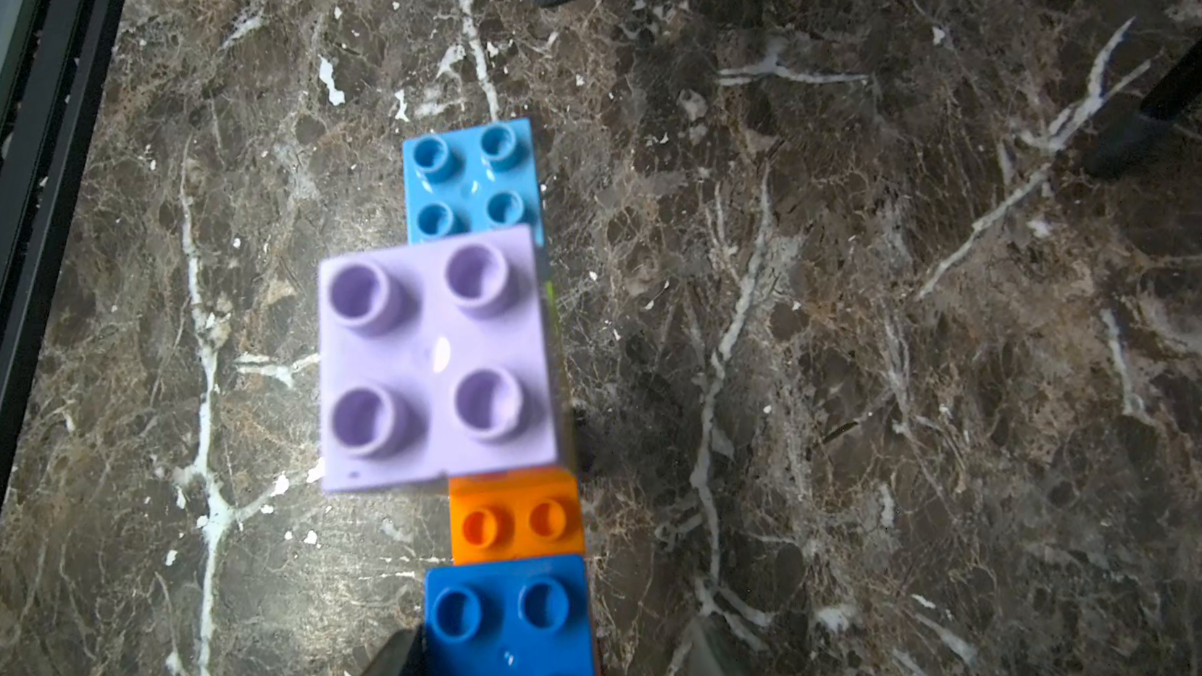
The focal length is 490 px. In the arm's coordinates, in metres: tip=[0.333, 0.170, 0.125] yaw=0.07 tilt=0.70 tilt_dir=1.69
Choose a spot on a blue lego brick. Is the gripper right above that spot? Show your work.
Blue lego brick: pixel (469, 170)
Where the gripper would land: (550, 653)
Offset right in the image ≈ -0.017 m
Offset up in the image ≈ 0.088 m
Image right, in the arm's axes = (cos(yaw), sin(yaw)) = (cos(0.07), sin(0.07)) = (0.998, 0.070)
Image up, in the arm's axes = (-sin(yaw), cos(yaw)) = (-0.070, 0.998)
Move = offset right × image right + offset up × image up = -0.017 × (0.998, 0.070) + 0.088 × (-0.070, 0.998) = (-0.023, 0.087) m
New position = tip + move = (0.333, 0.170) + (-0.023, 0.087) = (0.310, 0.257) m
Distance to move = √((-0.023)² + 0.087²) = 0.090 m
Lined up (within 0.02 m)? 0.090 ≥ 0.02, so no
